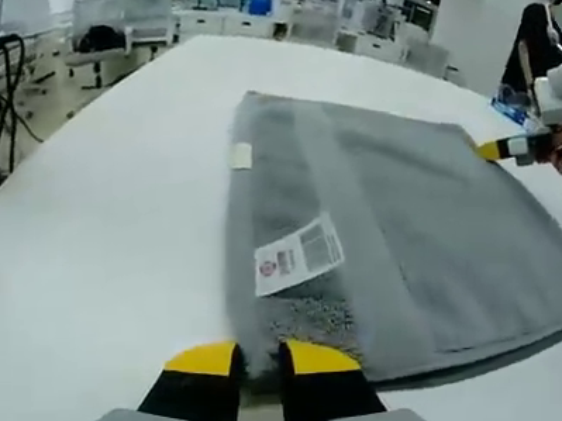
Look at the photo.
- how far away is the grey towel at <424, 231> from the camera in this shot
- I'd say 8.0 inches.
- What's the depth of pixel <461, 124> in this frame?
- Looks like 19.9 inches.
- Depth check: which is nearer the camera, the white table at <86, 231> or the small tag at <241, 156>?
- Looks like the white table.
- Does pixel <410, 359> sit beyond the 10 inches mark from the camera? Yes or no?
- no
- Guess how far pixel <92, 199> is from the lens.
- About 7.4 inches from the camera.
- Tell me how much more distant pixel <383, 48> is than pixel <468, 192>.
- Something like 83.4 inches.
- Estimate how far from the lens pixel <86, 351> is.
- Estimated at 4.3 inches.
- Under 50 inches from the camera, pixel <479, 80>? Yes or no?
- no
